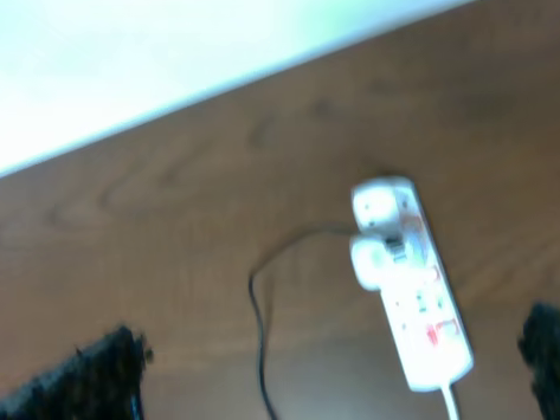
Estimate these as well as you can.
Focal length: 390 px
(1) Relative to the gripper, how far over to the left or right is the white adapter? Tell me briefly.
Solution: Close to 2.8 inches to the right.
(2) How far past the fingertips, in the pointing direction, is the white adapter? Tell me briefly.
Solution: Roughly 9.4 inches ahead of the tips.
